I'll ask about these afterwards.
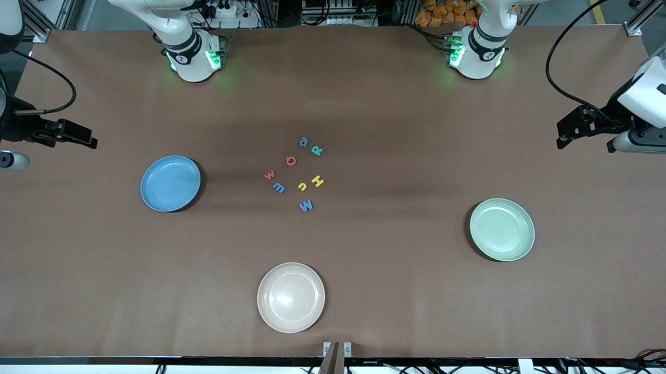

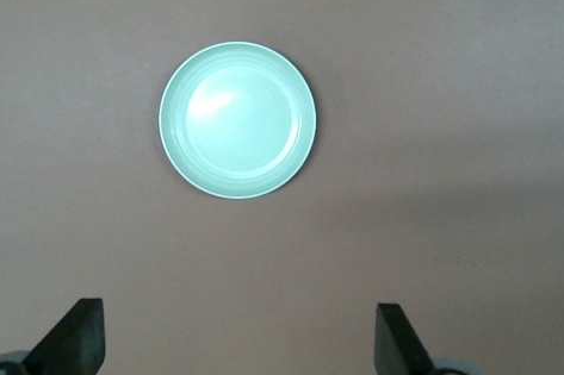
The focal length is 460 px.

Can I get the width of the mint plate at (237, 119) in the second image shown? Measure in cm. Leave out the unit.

20.1

